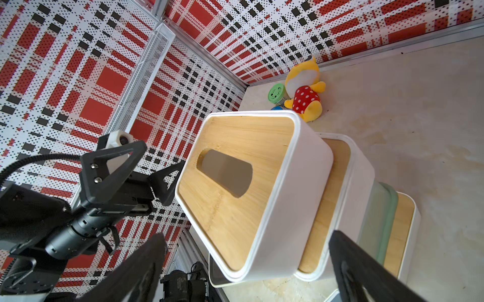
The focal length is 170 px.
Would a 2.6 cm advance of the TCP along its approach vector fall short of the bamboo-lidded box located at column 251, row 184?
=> yes
